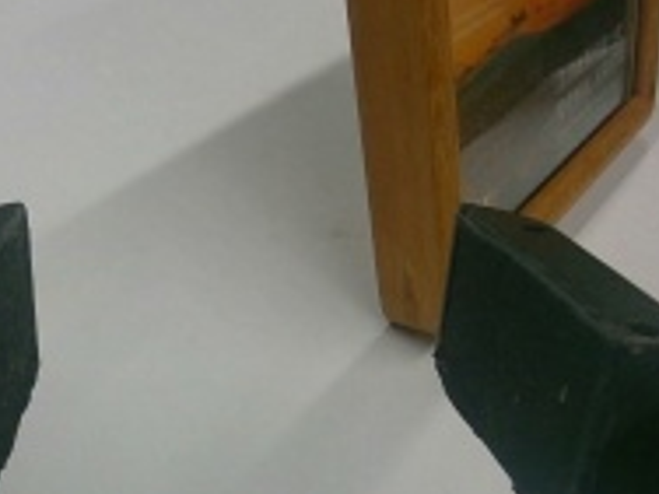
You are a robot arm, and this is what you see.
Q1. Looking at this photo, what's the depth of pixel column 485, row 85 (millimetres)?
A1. about 211 millimetres

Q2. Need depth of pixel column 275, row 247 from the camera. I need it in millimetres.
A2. about 231 millimetres

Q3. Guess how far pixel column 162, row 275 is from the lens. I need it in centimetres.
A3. about 21.0 centimetres

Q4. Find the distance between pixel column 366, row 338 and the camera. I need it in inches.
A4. about 8.3 inches

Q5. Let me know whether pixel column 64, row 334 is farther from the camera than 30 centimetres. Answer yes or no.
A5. no

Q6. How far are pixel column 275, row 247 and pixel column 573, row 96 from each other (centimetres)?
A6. about 11.1 centimetres

